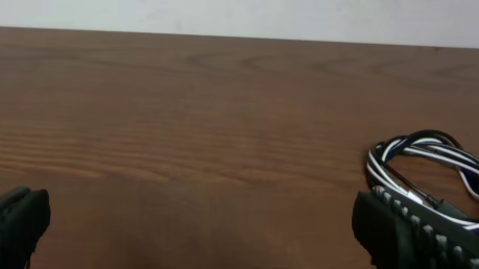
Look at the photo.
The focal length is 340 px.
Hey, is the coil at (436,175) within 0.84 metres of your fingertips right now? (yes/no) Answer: Yes.
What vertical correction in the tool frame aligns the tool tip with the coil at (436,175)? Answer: 0.157 metres down.
